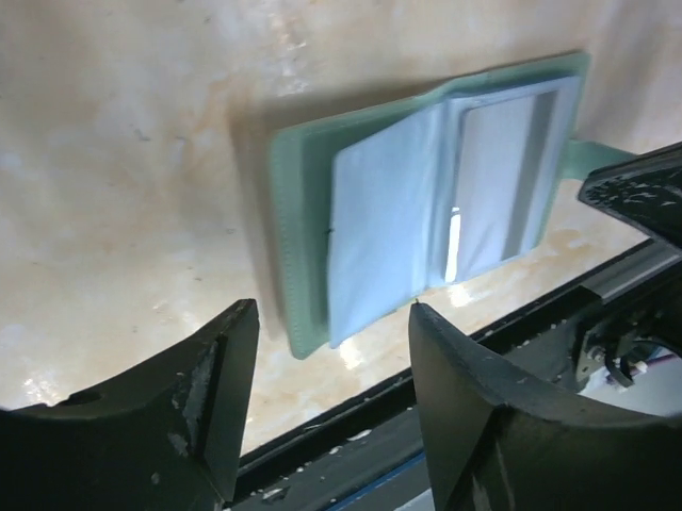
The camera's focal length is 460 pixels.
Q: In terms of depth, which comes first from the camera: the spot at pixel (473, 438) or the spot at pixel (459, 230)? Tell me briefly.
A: The spot at pixel (473, 438), by the look of it.
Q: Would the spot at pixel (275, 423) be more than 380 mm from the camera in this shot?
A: no
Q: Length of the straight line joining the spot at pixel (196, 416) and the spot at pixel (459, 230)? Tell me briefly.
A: Roughly 156 mm.
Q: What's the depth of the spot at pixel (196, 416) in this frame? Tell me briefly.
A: 86 mm from the camera.
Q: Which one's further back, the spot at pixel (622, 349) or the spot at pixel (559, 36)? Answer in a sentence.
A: The more distant is the spot at pixel (622, 349).
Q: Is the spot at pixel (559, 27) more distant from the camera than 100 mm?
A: yes
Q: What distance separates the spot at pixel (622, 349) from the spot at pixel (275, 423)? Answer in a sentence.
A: I get 297 mm.
